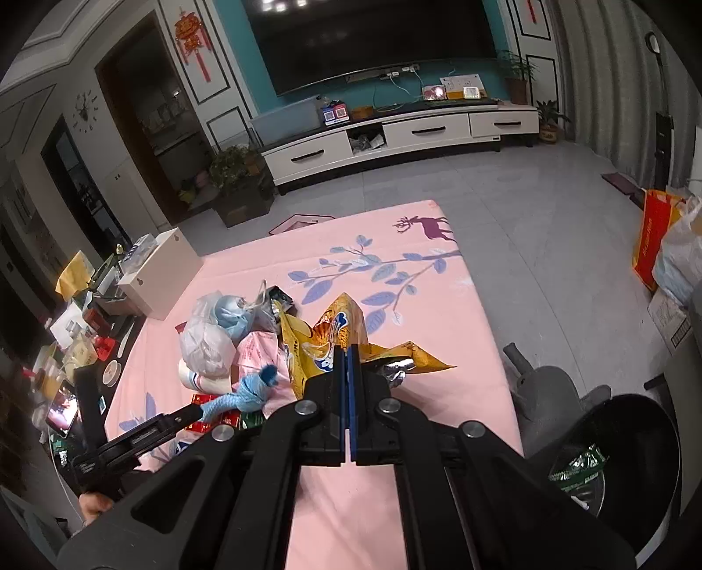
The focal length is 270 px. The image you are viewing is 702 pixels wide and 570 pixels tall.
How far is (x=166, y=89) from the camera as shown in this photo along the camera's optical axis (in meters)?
1.86

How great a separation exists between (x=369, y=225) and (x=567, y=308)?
2.347 feet

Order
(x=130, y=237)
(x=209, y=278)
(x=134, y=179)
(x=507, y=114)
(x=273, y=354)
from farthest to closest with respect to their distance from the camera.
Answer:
(x=130, y=237)
(x=134, y=179)
(x=507, y=114)
(x=209, y=278)
(x=273, y=354)

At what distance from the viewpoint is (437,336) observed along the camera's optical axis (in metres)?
0.31

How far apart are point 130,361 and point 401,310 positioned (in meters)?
0.57

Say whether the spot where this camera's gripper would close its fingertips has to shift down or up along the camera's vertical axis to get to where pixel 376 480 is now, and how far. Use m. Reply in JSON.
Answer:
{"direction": "down", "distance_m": 0.151}

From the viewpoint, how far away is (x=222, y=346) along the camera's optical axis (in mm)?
298

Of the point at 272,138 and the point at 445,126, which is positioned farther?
the point at 272,138

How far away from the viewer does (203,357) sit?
0.28 metres

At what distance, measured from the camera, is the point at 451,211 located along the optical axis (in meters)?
1.20

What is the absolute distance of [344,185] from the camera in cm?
174.7

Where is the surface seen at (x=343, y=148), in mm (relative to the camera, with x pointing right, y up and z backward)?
(-30, 919, -1666)

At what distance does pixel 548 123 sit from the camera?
1.46m

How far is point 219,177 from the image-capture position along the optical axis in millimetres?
1840

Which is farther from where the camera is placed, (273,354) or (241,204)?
(241,204)

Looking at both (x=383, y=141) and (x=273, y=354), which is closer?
(x=273, y=354)

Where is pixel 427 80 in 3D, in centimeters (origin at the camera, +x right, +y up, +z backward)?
(58.0, 149.0, -150.2)

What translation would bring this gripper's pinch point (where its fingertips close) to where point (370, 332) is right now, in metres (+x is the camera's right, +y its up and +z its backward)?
(0.027, -0.024, -0.210)

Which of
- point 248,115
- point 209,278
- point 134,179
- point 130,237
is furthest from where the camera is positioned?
point 130,237

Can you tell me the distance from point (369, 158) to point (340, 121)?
1.084 feet

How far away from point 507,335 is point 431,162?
137.9 centimetres

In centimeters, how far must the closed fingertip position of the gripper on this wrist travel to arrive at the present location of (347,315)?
3.5

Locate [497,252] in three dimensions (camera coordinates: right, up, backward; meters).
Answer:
(0.580, 0.123, -0.932)

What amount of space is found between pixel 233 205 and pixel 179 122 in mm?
1892

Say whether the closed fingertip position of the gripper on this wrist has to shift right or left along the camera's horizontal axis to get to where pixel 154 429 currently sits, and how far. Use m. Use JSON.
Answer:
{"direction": "left", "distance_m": 0.177}

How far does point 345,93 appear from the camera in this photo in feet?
5.29

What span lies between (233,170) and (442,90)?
5.578ft
